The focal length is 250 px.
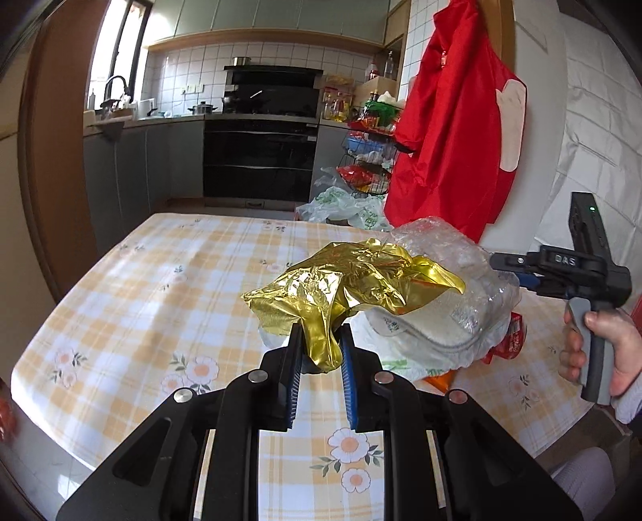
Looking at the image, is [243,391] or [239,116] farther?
[239,116]

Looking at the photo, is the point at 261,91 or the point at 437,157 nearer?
the point at 437,157

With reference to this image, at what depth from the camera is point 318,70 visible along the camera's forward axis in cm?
172.1

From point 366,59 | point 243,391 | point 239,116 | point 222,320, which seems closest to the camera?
point 243,391

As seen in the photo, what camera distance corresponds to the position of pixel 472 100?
439 millimetres

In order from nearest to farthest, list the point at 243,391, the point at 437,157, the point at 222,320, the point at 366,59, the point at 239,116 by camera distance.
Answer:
the point at 243,391
the point at 222,320
the point at 437,157
the point at 239,116
the point at 366,59

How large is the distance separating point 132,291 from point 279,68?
2306mm

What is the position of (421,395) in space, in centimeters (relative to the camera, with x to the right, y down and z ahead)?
(3.3, 4.2, 6.8)

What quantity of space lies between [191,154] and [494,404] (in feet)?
7.21

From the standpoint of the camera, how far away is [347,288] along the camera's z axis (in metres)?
0.13

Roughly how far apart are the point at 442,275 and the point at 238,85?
2.46 meters

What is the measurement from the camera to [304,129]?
5.524ft

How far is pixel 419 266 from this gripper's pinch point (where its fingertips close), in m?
0.07

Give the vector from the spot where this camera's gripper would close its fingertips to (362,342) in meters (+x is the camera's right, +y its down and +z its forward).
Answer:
(0.048, 0.050, 0.132)

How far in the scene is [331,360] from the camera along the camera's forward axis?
4.16 inches

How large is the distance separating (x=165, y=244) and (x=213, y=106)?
221.7 centimetres

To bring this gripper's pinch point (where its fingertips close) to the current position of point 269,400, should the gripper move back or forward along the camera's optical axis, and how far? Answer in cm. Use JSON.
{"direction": "back", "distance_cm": 6.1}

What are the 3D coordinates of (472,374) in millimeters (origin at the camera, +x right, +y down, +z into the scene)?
(210, 149, 269)

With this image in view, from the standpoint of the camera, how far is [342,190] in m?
1.32

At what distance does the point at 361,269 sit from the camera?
138mm

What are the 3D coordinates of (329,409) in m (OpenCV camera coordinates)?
(0.010, 0.145, 0.221)

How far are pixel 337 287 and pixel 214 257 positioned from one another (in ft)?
1.19

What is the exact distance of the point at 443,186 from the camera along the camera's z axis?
562mm

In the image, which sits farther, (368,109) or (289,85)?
(289,85)

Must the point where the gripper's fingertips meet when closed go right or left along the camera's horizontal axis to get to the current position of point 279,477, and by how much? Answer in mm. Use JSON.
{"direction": "left", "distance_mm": 34}

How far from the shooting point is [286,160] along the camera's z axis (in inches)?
71.42

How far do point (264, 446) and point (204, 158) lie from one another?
6.730ft
